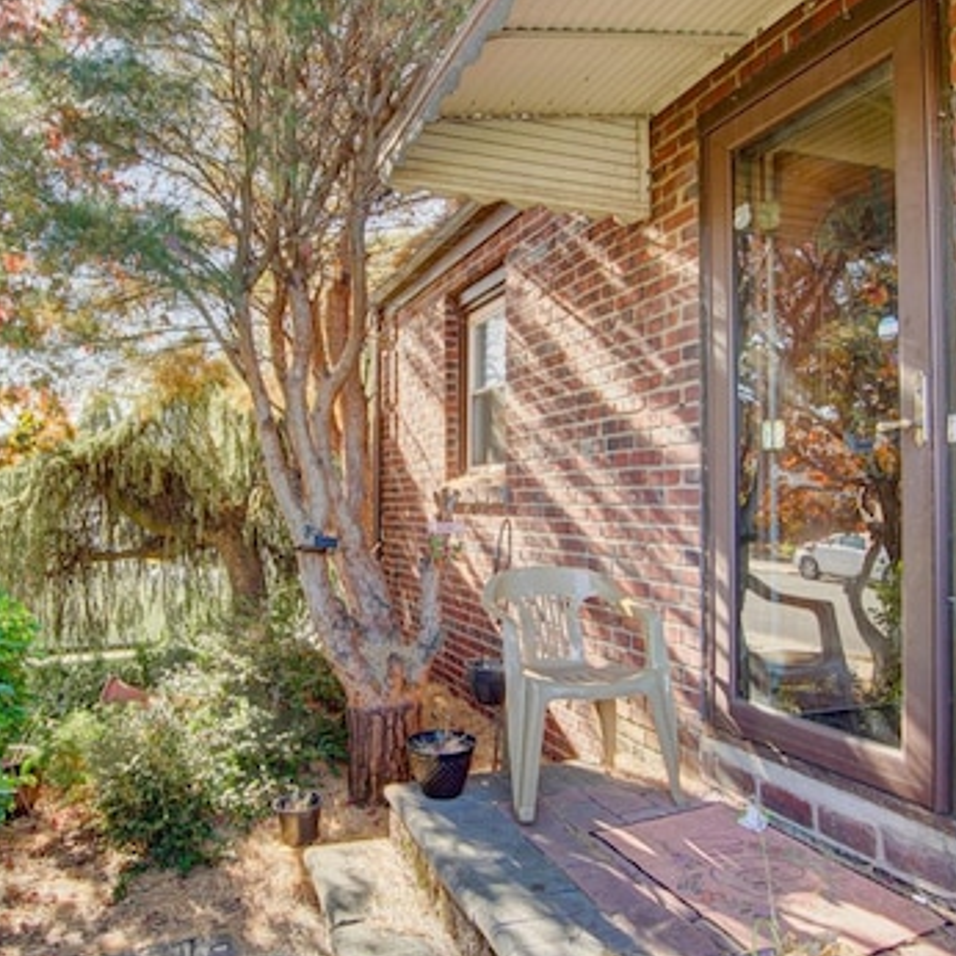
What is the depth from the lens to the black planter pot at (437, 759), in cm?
342.4
